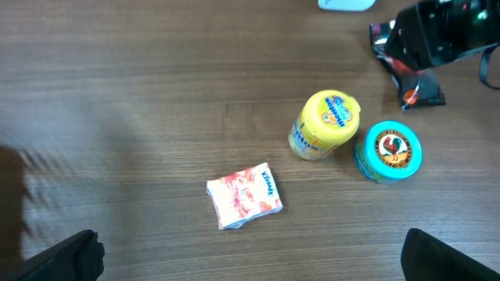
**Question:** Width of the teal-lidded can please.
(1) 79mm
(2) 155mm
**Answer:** (1)

